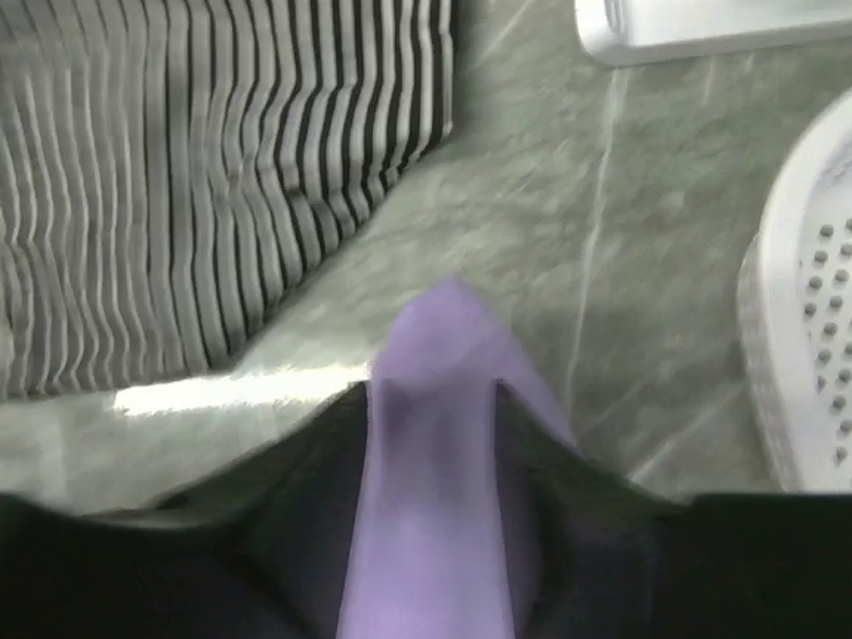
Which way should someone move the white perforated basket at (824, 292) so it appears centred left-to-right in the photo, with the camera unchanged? left
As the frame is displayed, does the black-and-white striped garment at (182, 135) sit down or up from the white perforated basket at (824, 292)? up
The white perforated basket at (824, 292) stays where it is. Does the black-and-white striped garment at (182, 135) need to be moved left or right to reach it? right
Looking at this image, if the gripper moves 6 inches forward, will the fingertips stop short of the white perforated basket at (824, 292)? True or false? false
